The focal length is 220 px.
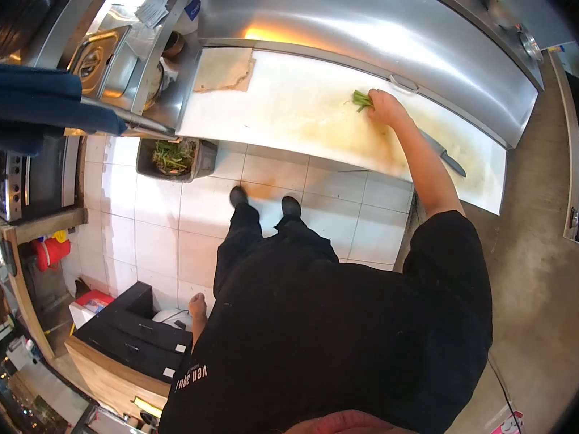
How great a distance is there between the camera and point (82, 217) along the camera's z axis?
3.915 ft

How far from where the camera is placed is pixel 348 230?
4.709 ft

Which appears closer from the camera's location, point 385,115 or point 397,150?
point 385,115

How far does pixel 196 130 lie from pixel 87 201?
1.550m

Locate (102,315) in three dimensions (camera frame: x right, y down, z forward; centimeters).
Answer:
(-114.0, 61.3, 90.7)

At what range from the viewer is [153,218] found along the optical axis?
52.03 inches

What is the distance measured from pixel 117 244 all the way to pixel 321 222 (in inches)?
60.31

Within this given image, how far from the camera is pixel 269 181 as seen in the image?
4.355ft

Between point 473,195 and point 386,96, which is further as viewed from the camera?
point 473,195

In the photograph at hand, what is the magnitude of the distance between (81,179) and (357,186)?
2111 millimetres

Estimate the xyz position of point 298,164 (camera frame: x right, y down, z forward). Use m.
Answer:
(0.055, -0.314, 1.301)

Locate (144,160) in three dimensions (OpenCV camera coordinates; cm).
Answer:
(-70.2, -27.6, 89.3)

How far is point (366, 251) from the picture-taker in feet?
4.847

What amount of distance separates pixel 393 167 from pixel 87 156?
199.6 cm

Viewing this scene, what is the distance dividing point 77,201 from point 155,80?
1.593m

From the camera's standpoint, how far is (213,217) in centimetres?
131.1

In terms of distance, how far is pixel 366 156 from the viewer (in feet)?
1.777

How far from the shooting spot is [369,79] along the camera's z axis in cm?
50.1

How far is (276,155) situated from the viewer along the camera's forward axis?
129.3cm

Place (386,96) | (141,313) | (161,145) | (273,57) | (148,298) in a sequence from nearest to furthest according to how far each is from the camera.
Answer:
(386,96), (273,57), (161,145), (141,313), (148,298)

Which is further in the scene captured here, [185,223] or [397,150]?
[185,223]

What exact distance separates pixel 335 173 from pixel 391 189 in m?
0.364

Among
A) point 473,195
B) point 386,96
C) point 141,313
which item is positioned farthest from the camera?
point 141,313
